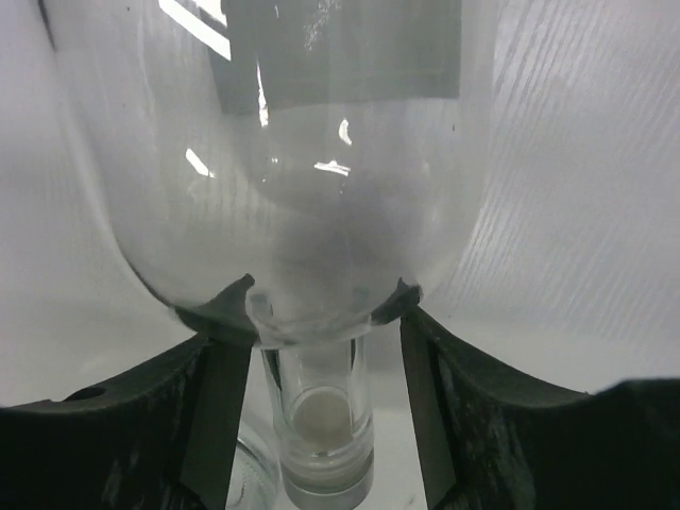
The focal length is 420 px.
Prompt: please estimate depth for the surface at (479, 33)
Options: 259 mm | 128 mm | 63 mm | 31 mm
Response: 128 mm

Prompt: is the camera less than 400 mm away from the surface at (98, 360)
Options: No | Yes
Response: Yes

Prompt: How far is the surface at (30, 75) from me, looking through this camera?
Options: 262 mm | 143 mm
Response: 143 mm

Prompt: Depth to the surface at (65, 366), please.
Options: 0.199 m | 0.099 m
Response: 0.199 m

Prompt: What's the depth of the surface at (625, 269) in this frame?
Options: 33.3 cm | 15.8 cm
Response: 15.8 cm

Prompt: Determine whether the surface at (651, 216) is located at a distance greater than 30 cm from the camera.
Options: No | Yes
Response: No

